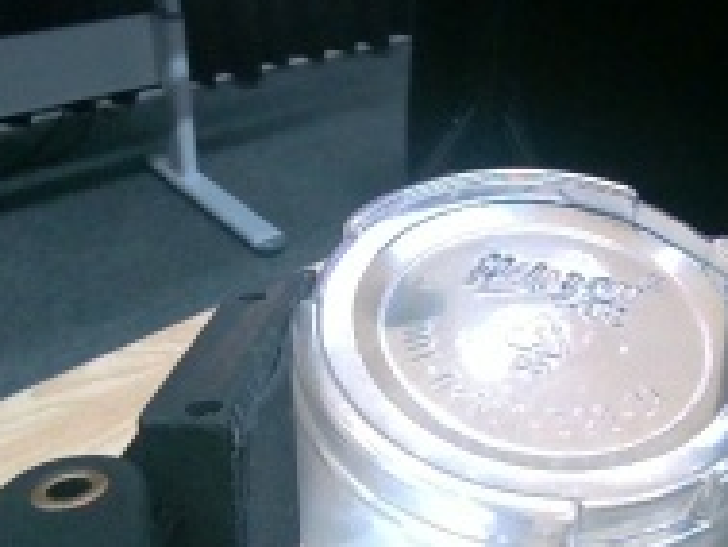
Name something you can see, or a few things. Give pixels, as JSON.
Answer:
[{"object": "single clear plastic cup", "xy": [537, 429]}]

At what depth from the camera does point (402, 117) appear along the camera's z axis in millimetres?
2344

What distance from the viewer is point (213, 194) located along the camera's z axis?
1.865 meters

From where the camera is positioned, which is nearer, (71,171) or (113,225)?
(113,225)

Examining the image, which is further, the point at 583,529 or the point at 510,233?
the point at 510,233

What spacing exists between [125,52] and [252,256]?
474mm

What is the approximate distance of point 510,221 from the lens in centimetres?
10.0

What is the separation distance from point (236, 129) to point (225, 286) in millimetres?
736

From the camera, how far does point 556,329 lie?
89 millimetres

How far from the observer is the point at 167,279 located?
164.7 centimetres

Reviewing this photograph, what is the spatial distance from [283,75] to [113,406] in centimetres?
221.4

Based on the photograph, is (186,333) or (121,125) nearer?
(186,333)

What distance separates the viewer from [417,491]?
7.5 centimetres

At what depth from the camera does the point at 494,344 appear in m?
0.087

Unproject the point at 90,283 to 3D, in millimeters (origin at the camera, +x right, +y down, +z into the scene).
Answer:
(-511, 20, 1634)

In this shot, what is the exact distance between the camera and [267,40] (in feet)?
8.091

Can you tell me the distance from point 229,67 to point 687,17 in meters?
1.520

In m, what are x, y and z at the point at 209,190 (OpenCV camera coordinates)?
(-0.330, -0.178, 1.873)
